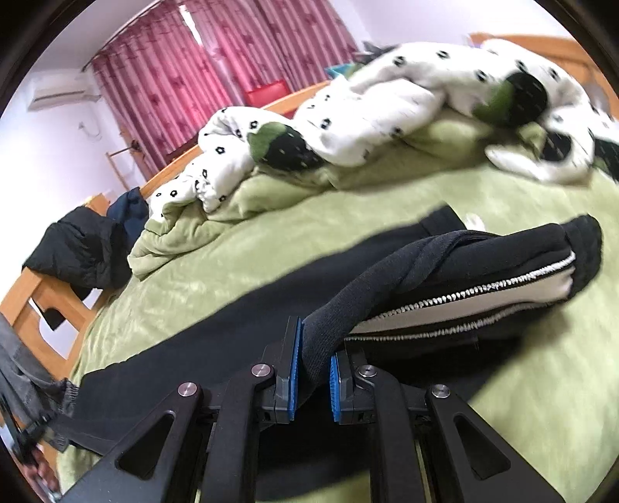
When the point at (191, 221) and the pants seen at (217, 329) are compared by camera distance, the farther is the point at (191, 221).
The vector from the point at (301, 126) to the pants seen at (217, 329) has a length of 0.457 metres.
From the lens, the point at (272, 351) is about 0.089 metres away.
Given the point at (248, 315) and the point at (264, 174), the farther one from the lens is the point at (264, 174).
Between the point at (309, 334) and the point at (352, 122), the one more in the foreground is the point at (309, 334).
